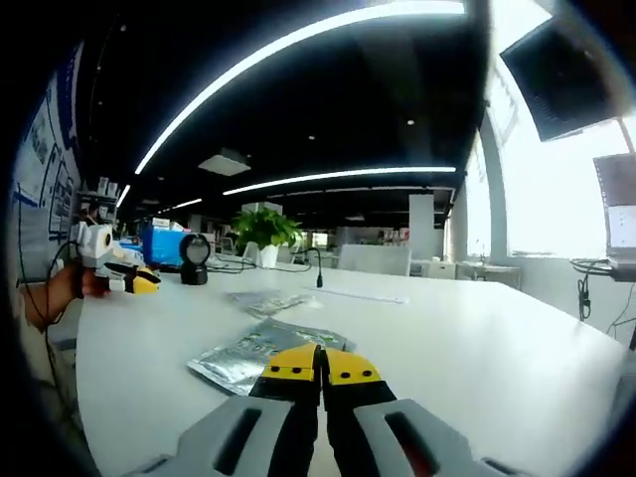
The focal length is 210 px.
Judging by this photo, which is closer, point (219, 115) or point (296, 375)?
point (296, 375)

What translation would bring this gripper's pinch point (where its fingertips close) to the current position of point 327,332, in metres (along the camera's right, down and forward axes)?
(-0.014, 0.061, 0.136)

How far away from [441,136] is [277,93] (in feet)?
8.199

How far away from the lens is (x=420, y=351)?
224mm

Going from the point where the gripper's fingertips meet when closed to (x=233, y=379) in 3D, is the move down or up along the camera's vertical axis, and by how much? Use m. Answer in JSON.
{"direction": "down", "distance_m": 0.061}

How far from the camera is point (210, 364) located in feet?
0.507

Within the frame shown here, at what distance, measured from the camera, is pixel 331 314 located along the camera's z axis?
14.64 inches

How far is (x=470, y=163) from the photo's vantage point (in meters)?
2.991

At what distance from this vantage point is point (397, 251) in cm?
118.4

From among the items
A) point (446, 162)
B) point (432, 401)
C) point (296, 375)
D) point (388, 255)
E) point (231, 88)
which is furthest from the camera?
point (446, 162)

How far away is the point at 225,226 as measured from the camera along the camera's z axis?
5.168 m

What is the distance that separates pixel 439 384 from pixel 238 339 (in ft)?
0.787

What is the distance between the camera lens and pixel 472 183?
3025 mm

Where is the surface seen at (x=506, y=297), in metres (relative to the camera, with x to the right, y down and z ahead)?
(0.519, 0.155, 0.443)

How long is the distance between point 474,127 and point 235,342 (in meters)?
3.564

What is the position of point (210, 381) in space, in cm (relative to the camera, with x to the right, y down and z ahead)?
(-10.6, 12.2, 13.6)

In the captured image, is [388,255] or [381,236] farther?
[381,236]

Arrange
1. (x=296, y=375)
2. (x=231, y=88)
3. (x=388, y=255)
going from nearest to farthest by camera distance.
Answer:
(x=296, y=375) < (x=388, y=255) < (x=231, y=88)

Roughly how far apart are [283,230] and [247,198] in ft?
16.099

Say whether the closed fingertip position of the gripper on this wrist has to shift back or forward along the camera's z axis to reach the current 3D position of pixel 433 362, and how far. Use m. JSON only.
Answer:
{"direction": "forward", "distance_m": 0.067}

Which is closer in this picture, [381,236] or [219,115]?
[219,115]

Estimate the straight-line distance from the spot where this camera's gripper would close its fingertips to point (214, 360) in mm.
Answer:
144

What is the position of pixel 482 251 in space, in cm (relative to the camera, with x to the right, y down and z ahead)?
(203.6, 9.5, 227.3)

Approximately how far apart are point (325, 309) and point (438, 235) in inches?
228.27

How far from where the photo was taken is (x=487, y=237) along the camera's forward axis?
2.238 m

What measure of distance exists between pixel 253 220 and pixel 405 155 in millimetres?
3325

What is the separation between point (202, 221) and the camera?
5.222 metres
